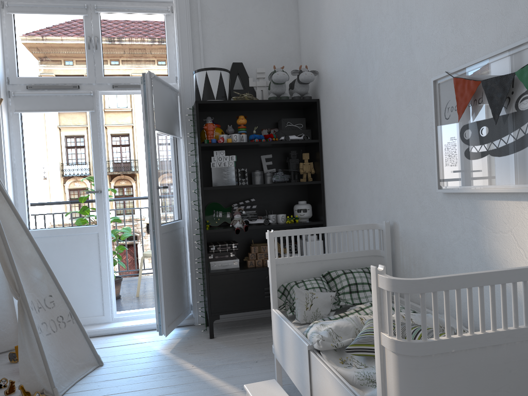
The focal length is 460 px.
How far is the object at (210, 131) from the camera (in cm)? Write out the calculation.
Edges: (209, 116), (210, 143)
Physical size: about 19.1 cm
Apparent size = sqrt((210 - 209)^2 + (143 - 116)^2) = 27 px
Distance from the camera = focal length * physical size / apparent size = 460 * 19.1 / 27 = 325.4 cm
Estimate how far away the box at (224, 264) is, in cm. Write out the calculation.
Edges: (210, 266), (239, 263)
Physical size: about 21.7 cm
Apparent size = sqrt((239 - 210)^2 + (266 - 263)^2) = 29 px
Distance from the camera = focal length * physical size / apparent size = 460 * 21.7 / 29 = 344.2 cm
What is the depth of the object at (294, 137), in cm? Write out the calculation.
Edges: (279, 139), (310, 138)
Physical size: about 23.1 cm
Apparent size = sqrt((310 - 279)^2 + (139 - 138)^2) = 31 px
Distance from the camera = focal length * physical size / apparent size = 460 * 23.1 / 31 = 342.8 cm
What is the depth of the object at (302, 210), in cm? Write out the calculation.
Edges: (302, 200), (302, 222)
Physical size: about 16.6 cm
Apparent size = 222 - 200 = 22 px
Distance from the camera = focal length * physical size / apparent size = 460 * 16.6 / 22 = 347.1 cm
